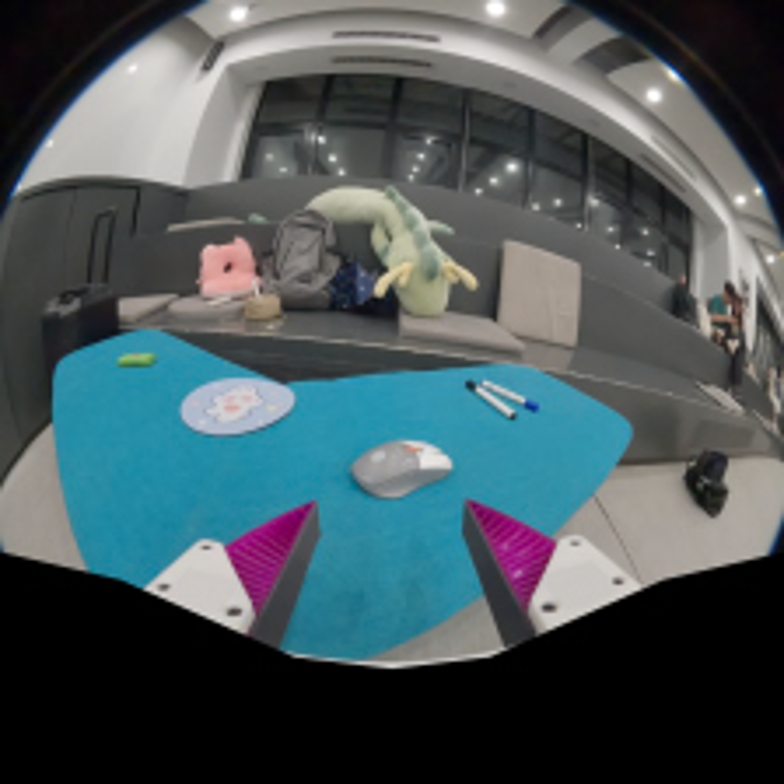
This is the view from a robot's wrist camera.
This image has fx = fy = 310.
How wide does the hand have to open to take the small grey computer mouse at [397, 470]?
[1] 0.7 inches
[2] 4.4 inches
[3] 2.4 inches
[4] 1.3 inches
[3] 2.4 inches

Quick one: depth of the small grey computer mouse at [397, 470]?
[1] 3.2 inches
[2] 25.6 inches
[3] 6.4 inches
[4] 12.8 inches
[4] 12.8 inches

